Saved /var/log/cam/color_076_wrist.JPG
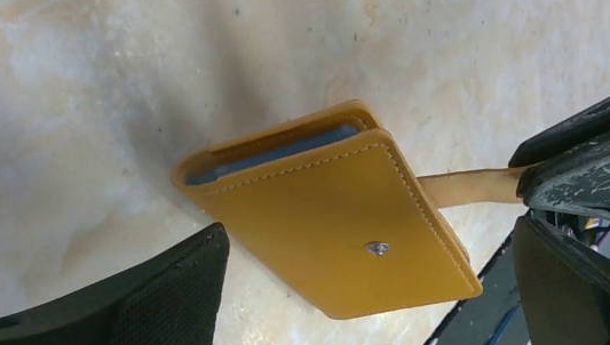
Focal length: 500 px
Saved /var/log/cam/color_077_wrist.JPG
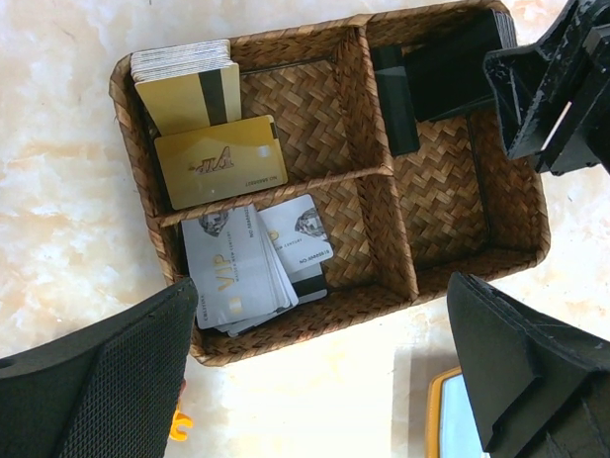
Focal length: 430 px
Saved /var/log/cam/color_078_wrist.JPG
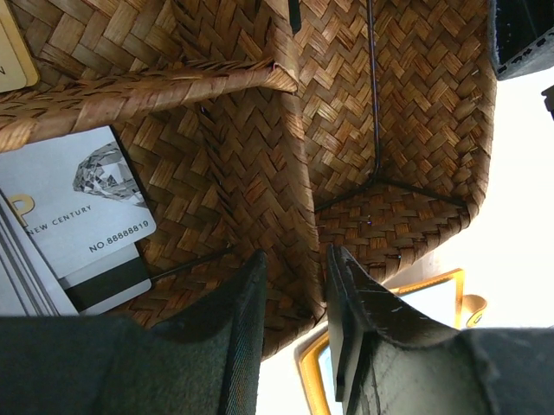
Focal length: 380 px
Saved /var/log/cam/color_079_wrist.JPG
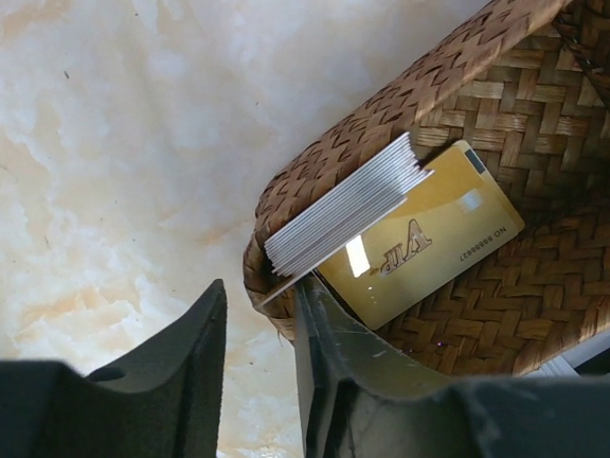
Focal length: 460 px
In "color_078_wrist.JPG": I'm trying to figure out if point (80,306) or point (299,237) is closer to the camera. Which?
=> point (299,237)
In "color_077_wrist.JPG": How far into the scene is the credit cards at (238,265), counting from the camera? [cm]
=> 31.5
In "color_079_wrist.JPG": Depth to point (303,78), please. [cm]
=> 20.7
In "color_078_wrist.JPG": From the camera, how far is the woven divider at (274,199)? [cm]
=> 14.3
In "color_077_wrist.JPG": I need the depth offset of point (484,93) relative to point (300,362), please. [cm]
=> -6.1
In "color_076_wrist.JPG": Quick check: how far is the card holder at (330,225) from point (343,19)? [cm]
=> 10.0
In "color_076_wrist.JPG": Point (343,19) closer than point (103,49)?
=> No.
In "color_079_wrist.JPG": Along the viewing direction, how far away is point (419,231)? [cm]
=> 21.2
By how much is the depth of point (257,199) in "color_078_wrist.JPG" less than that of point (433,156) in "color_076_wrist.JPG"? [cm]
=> 13.0
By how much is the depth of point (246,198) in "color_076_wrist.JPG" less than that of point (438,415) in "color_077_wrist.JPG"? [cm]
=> 17.6
